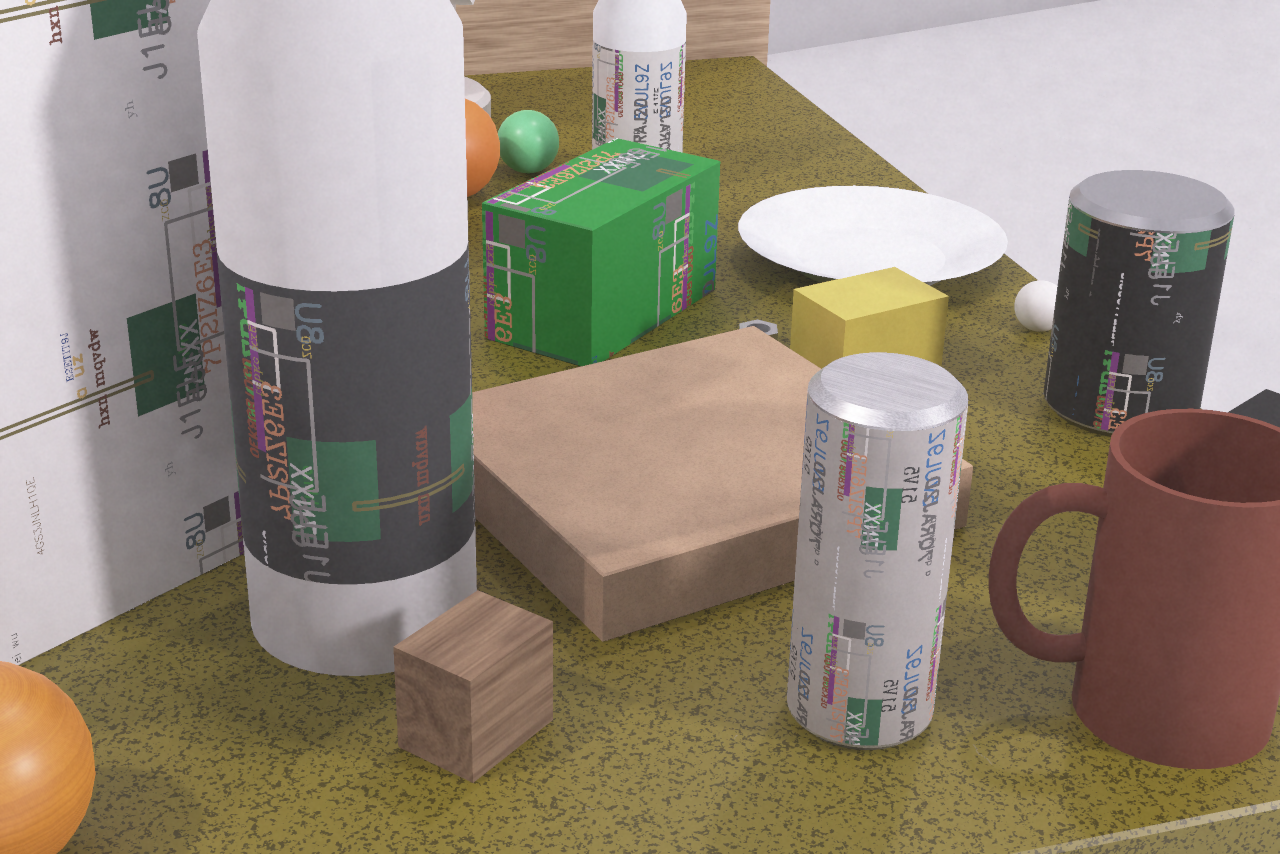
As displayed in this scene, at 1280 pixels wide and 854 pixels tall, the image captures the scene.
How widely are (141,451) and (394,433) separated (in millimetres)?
118

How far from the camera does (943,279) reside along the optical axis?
0.996 metres

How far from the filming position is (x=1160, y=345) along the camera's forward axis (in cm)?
84.7

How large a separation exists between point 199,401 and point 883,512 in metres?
0.278

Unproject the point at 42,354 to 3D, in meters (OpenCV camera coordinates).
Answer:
(-0.211, -0.026, 0.657)

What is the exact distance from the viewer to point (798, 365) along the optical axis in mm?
867

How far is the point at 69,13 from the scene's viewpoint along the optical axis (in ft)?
2.043

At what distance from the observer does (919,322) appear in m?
0.895

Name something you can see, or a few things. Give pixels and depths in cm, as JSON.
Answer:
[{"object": "plate", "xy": [872, 233], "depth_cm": 109.4}, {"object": "block", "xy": [869, 317], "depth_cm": 87.7}]

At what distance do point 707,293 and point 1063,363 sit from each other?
219 millimetres

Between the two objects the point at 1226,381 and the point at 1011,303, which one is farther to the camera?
the point at 1226,381

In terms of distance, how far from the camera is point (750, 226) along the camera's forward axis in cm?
106.6

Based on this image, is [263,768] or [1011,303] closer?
[263,768]

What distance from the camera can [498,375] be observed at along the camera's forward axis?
36.30 inches

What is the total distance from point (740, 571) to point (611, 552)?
56 millimetres

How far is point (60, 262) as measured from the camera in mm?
651

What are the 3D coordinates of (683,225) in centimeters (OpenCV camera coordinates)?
(2.3, -10.6, 97.2)

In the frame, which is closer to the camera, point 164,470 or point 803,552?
point 803,552
